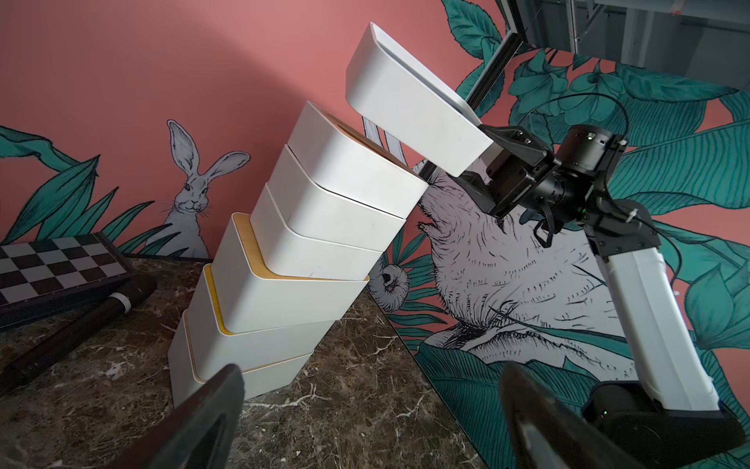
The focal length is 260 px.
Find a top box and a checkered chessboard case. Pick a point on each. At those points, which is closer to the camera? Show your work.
Top box: at (345, 163), depth ≈ 28.9 cm
Checkered chessboard case: at (61, 274), depth ≈ 42.6 cm
Comparison: 28.9 < 42.6
Answer: top box
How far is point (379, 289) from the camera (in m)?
1.08
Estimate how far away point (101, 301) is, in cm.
46.4
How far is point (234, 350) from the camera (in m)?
0.36
